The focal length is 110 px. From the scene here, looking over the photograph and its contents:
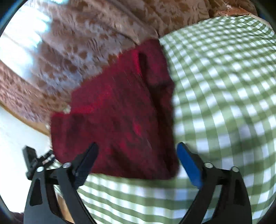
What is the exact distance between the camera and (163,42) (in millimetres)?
261

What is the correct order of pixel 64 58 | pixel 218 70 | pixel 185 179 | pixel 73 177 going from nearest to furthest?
pixel 73 177 < pixel 185 179 < pixel 218 70 < pixel 64 58

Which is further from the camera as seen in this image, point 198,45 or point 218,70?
point 198,45

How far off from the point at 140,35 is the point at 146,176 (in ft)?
1.263

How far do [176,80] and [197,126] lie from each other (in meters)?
0.102

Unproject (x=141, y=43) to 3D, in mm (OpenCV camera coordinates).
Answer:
(8, -187, 232)

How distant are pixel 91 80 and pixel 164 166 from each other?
1.108ft

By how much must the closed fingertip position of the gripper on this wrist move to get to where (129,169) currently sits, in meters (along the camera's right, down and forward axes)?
(-0.014, 0.041, 0.008)

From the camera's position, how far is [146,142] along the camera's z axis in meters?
0.129

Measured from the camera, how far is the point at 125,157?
0.147 metres

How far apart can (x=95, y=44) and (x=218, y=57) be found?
0.446m

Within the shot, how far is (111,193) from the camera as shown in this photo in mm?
141

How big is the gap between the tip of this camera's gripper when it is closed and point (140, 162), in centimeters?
2.5

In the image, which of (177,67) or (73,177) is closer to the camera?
(73,177)

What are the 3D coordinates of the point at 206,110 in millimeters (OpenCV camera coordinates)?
(93, -7, 123)

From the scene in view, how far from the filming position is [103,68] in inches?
18.06

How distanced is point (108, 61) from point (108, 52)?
4.9 centimetres

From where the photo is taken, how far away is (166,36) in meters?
0.275

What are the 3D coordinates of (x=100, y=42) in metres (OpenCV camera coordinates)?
(-0.160, -0.305, 0.353)

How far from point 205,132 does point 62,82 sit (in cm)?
64.7

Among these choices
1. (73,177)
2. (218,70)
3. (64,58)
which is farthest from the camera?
(64,58)

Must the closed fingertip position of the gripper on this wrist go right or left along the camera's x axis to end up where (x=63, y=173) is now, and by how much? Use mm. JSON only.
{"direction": "left", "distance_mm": 56}

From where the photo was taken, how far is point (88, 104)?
0.884 feet

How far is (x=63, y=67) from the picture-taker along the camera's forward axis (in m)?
0.390

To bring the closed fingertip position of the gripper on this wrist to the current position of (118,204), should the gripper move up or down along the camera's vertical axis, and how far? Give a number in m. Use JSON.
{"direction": "down", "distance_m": 0.107}

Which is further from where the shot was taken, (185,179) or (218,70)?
(218,70)

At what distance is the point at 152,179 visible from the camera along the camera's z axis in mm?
119
